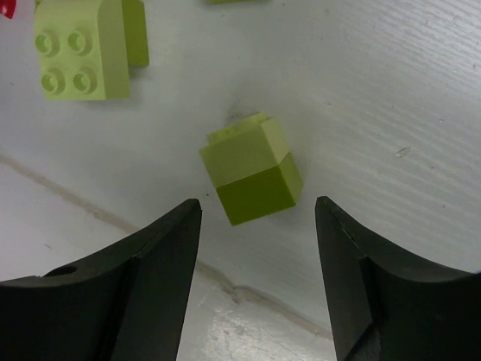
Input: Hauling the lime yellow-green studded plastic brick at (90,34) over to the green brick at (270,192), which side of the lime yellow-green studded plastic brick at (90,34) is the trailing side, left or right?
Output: Left
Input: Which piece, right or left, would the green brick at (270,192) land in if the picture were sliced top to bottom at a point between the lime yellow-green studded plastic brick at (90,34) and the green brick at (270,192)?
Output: Right
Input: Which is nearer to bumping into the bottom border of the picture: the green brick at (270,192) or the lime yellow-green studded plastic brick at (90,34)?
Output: The green brick
